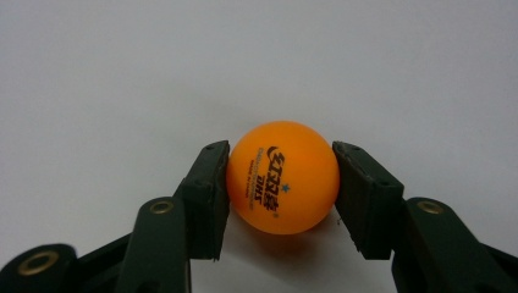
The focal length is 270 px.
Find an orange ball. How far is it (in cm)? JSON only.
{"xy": [282, 173], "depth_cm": 6.6}
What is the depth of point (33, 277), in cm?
4.9
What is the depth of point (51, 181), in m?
0.115
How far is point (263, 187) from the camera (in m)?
0.067
